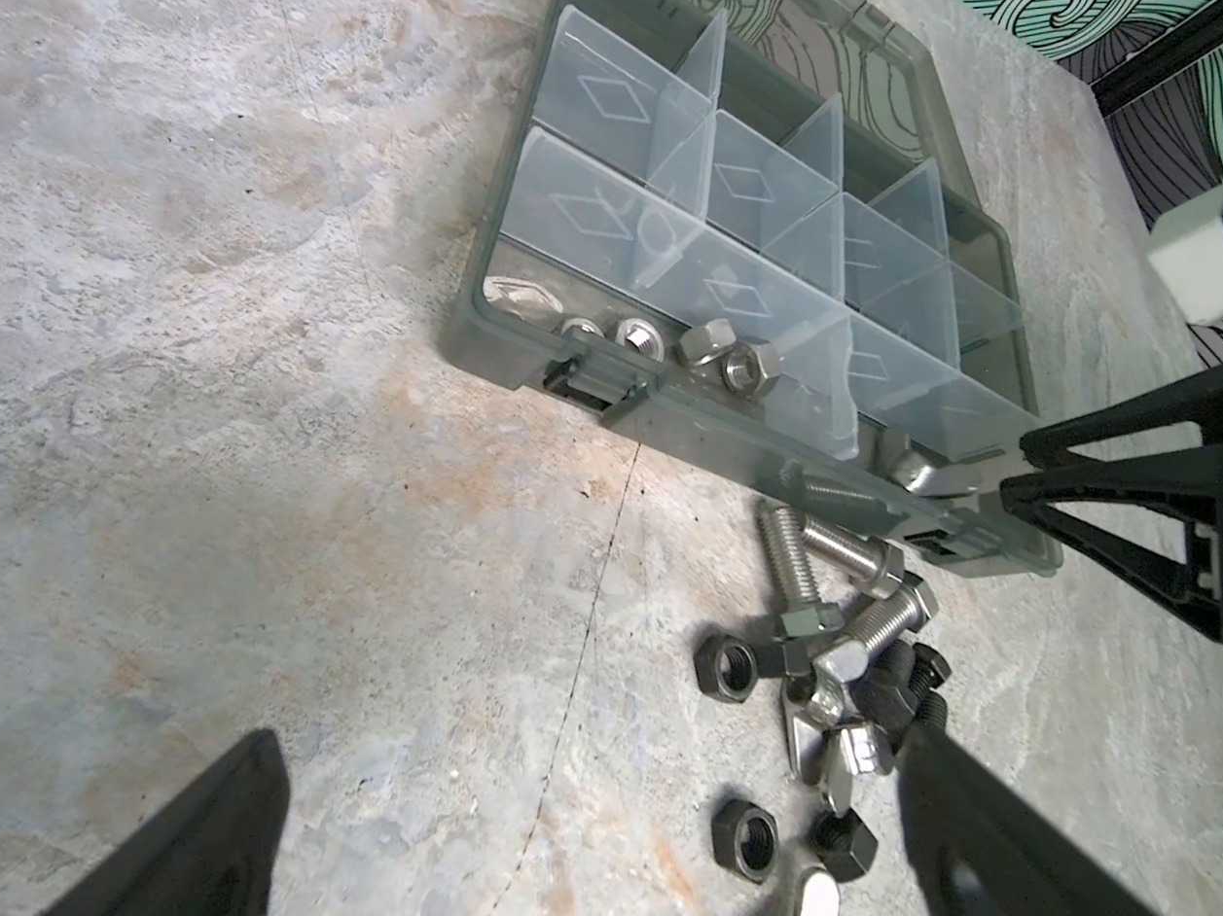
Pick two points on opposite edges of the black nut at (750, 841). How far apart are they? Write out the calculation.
Actual span ≈ 2.6 cm
Edge pixels: (712, 822), (777, 855)
Apparent span = √((777 − 712)² + (855 − 822)²) = 73 px
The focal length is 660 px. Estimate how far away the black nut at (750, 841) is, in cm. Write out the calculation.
Depth = focal length × actual span / apparent span = 660 × 2.6 / 73 = 23.5 cm
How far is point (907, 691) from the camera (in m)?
0.268
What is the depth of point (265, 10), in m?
0.255
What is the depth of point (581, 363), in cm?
21.8
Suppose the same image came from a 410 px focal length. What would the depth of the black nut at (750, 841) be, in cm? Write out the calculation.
Depth = focal length × actual span / apparent span = 410 × 2.6 / 73 = 14.6 cm
